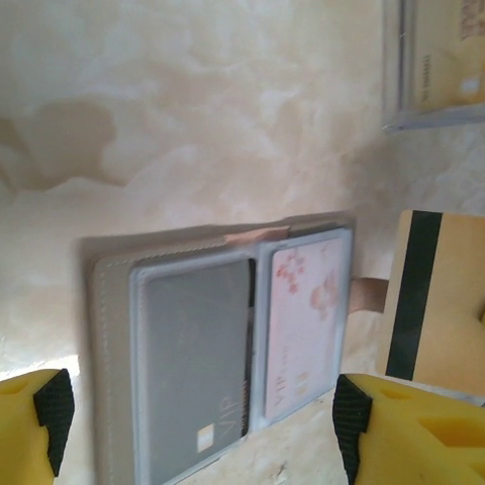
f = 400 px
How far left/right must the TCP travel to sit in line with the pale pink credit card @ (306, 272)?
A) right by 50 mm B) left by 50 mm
A) right by 50 mm
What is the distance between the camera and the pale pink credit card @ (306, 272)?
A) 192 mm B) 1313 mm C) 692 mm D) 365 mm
A) 192 mm
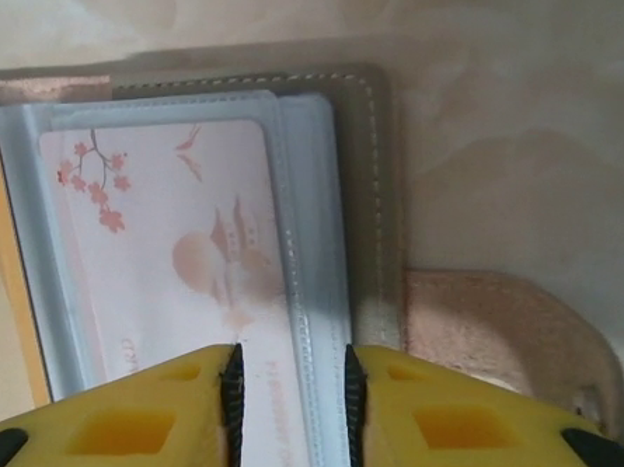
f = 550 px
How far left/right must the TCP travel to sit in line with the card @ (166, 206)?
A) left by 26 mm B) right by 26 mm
A) left by 26 mm
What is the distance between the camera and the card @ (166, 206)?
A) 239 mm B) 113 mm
B) 113 mm
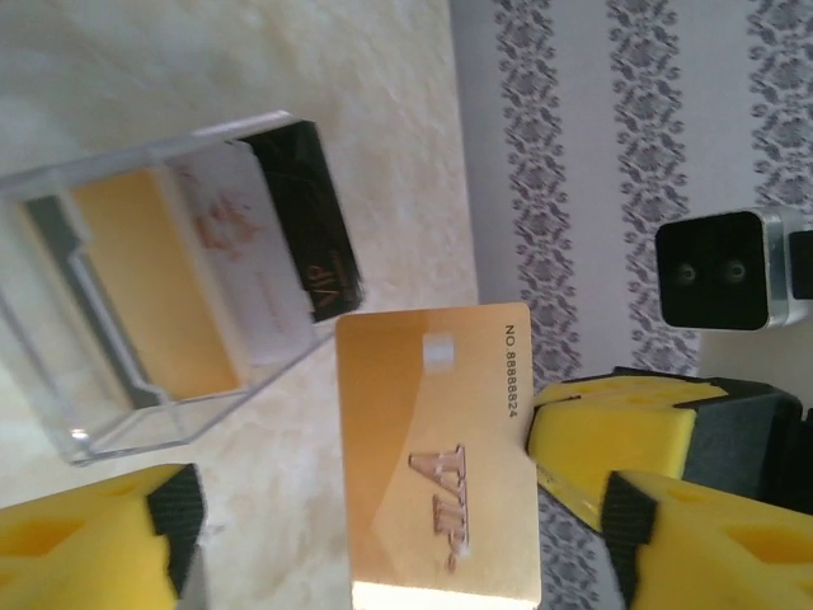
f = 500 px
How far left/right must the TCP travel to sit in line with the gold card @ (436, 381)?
Right by 9 mm
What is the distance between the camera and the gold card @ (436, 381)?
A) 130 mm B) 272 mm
A) 130 mm
